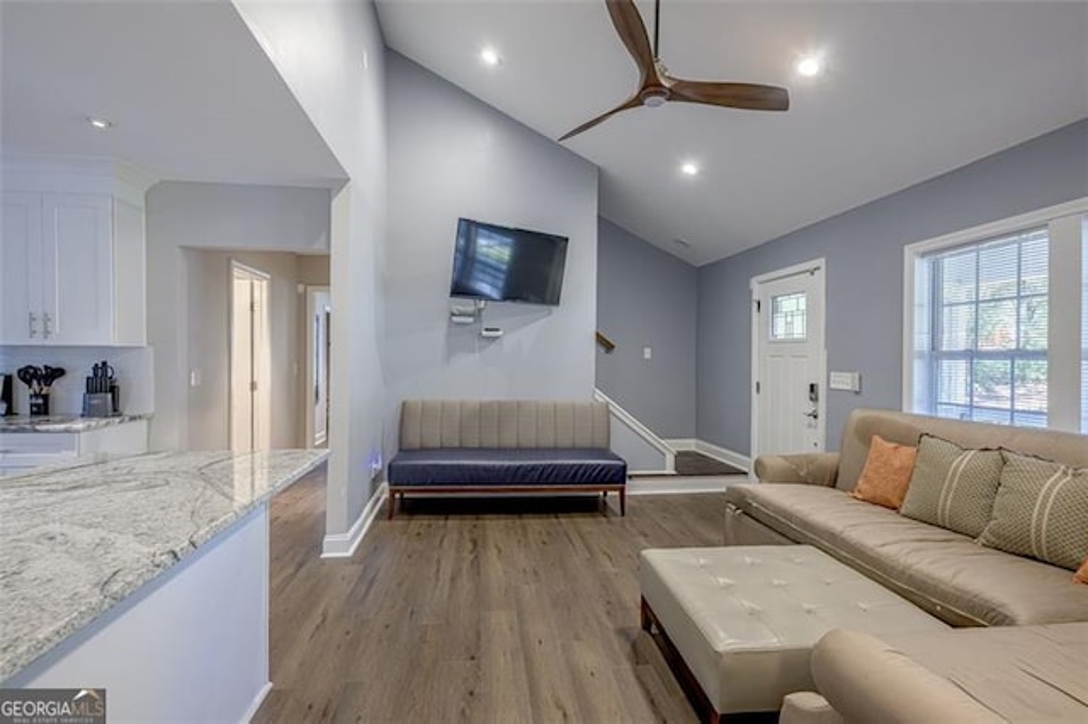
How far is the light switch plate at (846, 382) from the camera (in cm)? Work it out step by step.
Edges: (828, 381), (861, 382)
Real size ≈ 26.0 cm
Apparent size = √((861 - 828)² + (382 - 381)²) = 33 px
Focal length ≈ 500 px
Distance = focal length · real size / apparent size = 500 · 26.0 / 33 = 393.9 cm
